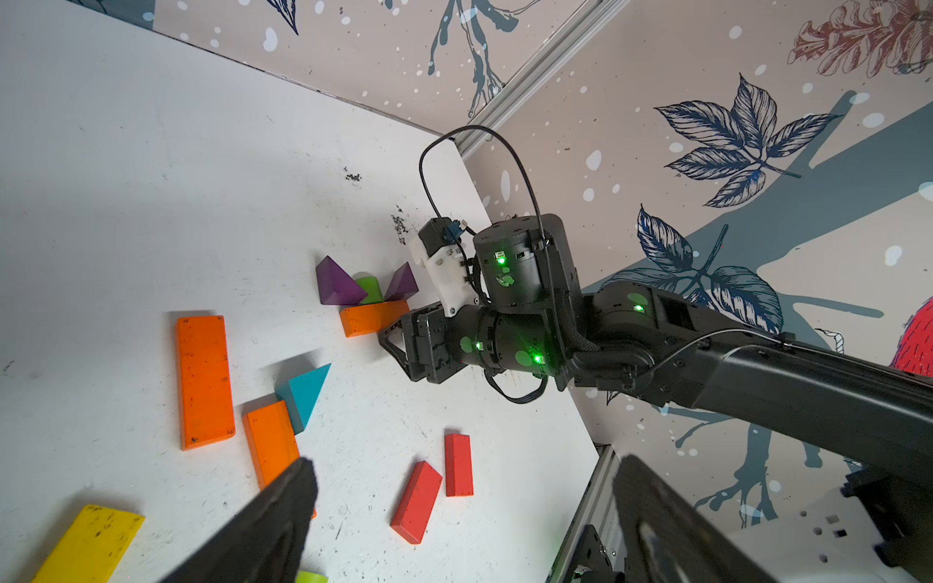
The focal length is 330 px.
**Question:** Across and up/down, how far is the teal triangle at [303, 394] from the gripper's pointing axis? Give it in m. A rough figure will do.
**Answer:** left: 0.13 meters, down: 0.11 meters

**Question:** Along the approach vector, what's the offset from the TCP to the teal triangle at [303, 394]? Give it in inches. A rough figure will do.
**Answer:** 6 inches

